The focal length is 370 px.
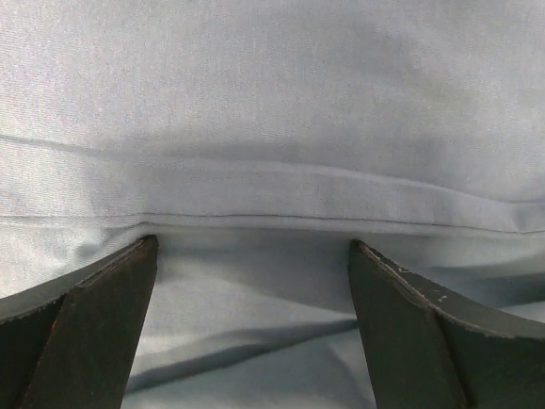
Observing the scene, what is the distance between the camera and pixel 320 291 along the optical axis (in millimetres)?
169

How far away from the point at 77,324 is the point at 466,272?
16.7 centimetres

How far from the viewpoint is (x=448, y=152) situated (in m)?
0.151

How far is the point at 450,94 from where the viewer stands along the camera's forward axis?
0.142m

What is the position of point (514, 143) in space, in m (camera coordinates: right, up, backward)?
(0.100, 0.025, -0.153)

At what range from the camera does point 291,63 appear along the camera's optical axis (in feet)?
0.428

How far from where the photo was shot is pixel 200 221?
14.9cm

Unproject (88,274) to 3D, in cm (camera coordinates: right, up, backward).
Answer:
(-5.1, -2.0, -10.1)

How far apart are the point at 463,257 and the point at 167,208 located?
0.137 metres

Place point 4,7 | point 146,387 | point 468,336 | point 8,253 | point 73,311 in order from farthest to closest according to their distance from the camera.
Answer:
point 146,387, point 8,253, point 4,7, point 73,311, point 468,336

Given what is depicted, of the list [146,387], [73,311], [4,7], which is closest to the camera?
[73,311]

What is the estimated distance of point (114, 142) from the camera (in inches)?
5.24

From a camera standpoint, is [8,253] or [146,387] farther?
[146,387]

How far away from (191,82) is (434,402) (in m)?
0.117

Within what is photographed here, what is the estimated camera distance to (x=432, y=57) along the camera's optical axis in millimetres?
136

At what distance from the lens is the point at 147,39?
122 millimetres

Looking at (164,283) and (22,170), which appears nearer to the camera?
(22,170)

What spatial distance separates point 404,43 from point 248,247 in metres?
0.098

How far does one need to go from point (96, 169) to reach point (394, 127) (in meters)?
0.115

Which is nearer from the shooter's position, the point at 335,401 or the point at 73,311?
the point at 73,311

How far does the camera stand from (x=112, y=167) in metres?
0.137

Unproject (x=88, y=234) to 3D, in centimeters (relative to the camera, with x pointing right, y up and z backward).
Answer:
(-7.3, -1.2, -14.5)

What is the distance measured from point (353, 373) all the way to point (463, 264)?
0.240ft
